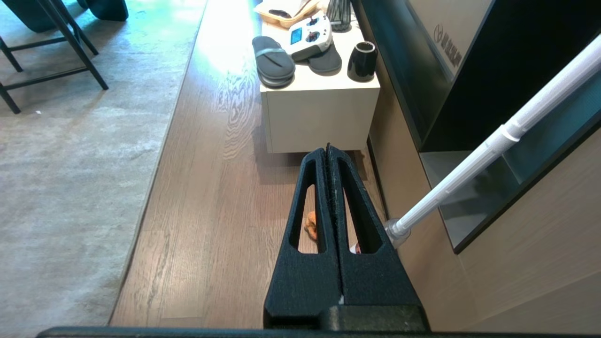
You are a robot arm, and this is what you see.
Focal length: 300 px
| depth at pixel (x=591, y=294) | 408 millimetres |
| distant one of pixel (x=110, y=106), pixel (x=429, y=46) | pixel (x=110, y=106) |
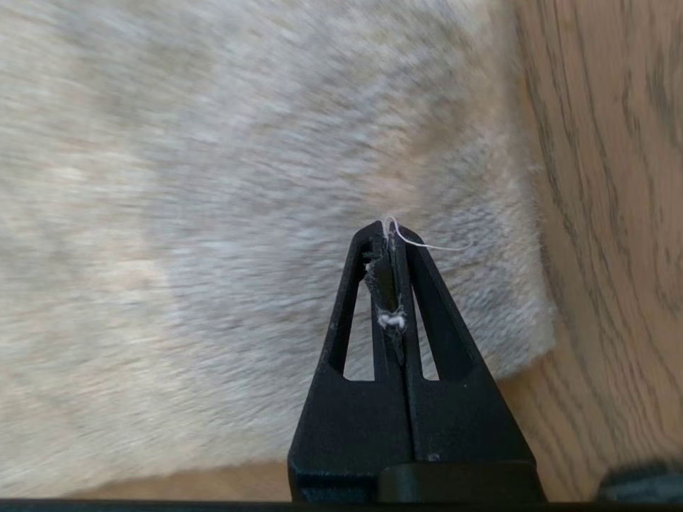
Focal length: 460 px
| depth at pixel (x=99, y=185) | 175 millimetres |
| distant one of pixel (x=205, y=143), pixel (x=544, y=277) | pixel (x=544, y=277) |
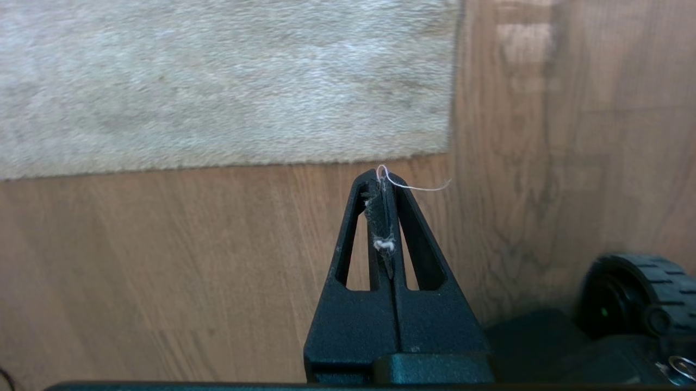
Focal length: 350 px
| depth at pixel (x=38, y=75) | 422 millimetres |
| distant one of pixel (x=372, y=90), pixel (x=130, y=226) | pixel (x=130, y=226) |
